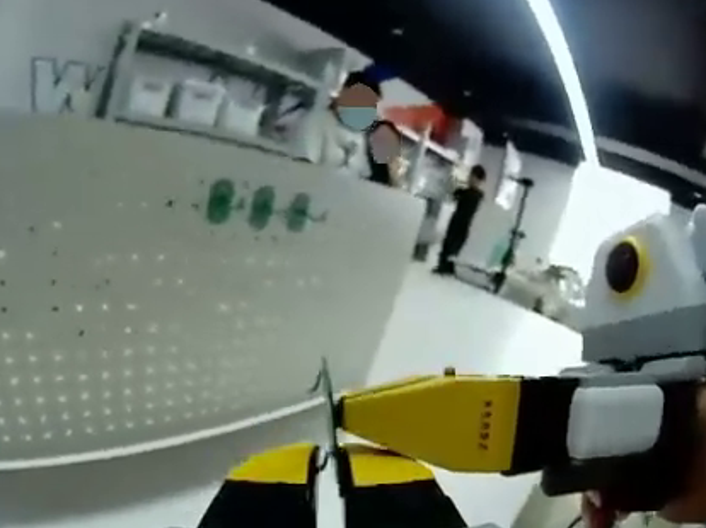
Prompt: What is the distance between the camera and the white perforated mounting plate at (98, 300), in meters? Just the number.
Response: 0.27

Prompt: Distance between the white perforated mounting plate at (98, 300) and pixel (294, 82) please
(Unit: meters) Just the number.
Response: 2.77

Prompt: Could you tell me how far apart pixel (549, 99) and pixel (311, 38) really are, in meters? Just the number.
Response: 2.85

Prompt: Please tell me the depth of pixel (167, 40) as seen from the camera. (Unit: meters) Just the number.
Response: 1.71

Prompt: What is the depth value of pixel (171, 57), in meters? Just the number.
Response: 2.06

Prompt: I want to know how far pixel (413, 103) is from the camera. (Unit: meters) Just the number.
Response: 4.23

Prompt: Give me the depth of pixel (382, 196). (Unit: meters) Just the number.
Response: 0.51

